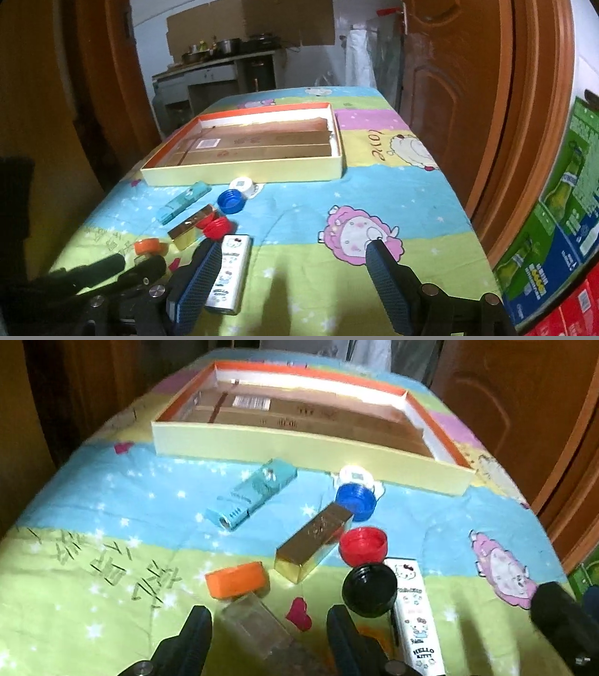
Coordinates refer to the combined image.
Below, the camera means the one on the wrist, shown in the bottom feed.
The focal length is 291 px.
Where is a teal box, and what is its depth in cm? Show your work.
Location: (251, 495)
Opposite edges: (241, 482), (262, 506)
Size in pixels = √((262 - 241)² + (506 - 482)²) = 32 px
Actual size ≈ 2.3 cm
Depth = focal length × actual size / size in pixels = 291 × 2.3 / 32 = 20.9 cm
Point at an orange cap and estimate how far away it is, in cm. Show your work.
Location: (235, 580)
Opposite edges: (208, 588), (267, 575)
Size in pixels = √((267 - 208)² + (588 - 575)²) = 60 px
Actual size ≈ 3.1 cm
Depth = focal length × actual size / size in pixels = 291 × 3.1 / 60 = 15.0 cm
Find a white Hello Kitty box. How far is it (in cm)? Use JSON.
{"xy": [417, 622], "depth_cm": 13.7}
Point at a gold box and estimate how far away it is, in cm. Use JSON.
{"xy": [313, 542], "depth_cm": 16.5}
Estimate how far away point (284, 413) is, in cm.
30.1
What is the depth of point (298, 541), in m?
0.165
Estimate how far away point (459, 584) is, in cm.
17.1
